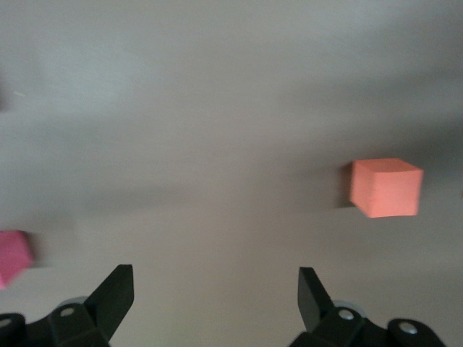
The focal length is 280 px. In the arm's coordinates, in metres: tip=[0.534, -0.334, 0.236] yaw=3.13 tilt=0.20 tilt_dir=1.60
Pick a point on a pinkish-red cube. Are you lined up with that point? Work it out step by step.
Pinkish-red cube: at (15, 252)
Spot straight below the gripper: (224, 172)
Error right in the picture ≈ -0.315 m
Error up in the picture ≈ -0.114 m
Picture right, in the arm's axes = (cos(yaw), sin(yaw)) = (cos(3.13), sin(3.13)) = (-1.000, 0.012)
Picture up, in the arm's axes = (-sin(yaw), cos(yaw)) = (-0.012, -1.000)
Move = error right × picture right + error up × picture up = -0.315 × (-1.000, 0.012) + (-0.114) × (-0.012, -1.000) = (0.316, 0.110) m
Target = tip + move = (0.534, -0.334) + (0.316, 0.110) = (0.850, -0.224) m
Length of the move = √(0.316² + 0.110²) = 0.335 m
Lined up (within 0.02 m)? 0.335 ≥ 0.02, so no
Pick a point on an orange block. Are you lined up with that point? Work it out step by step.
Orange block: at (386, 184)
Spot straight below the gripper: (224, 172)
Error right in the picture ≈ 0.197 m
Error up in the picture ≈ -0.003 m
Picture right, in the arm's axes = (cos(yaw), sin(yaw)) = (cos(3.13), sin(3.13)) = (-1.000, 0.012)
Picture up, in the arm's axes = (-sin(yaw), cos(yaw)) = (-0.012, -1.000)
Move = error right × picture right + error up × picture up = 0.197 × (-1.000, 0.012) + (-0.003) × (-0.012, -1.000) = (-0.197, 0.005) m
Target = tip + move = (0.534, -0.334) + (-0.197, 0.005) = (0.337, -0.329) m
Length of the move = √((-0.197)² + 0.005²) = 0.197 m
Lined up (within 0.02 m)? 0.197 ≥ 0.02, so no
